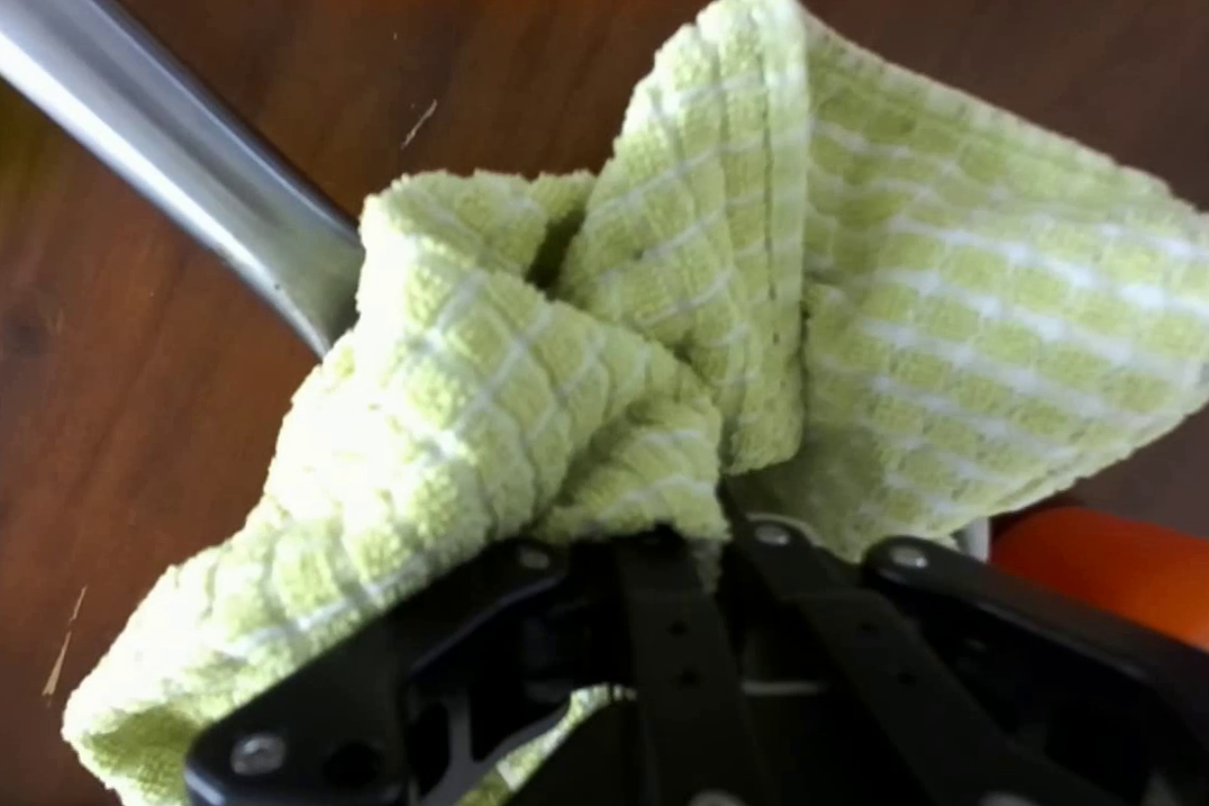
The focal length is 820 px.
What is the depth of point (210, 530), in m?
0.26
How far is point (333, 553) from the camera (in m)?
0.11
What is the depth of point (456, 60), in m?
0.23
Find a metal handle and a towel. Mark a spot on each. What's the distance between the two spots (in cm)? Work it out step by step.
Metal handle: pixel (69, 48), depth ≈ 14.1 cm
Towel: pixel (857, 301), depth ≈ 14.5 cm
Gap across the image ≈ 14.3 cm
Depth gap = 14.5 - 14.1 = 0.4 cm
Straight-line distance = sqrt(gap across the image^2 + depth gap^2) = sqrt(14.3^2 + 0.4^2) = 14.3 cm
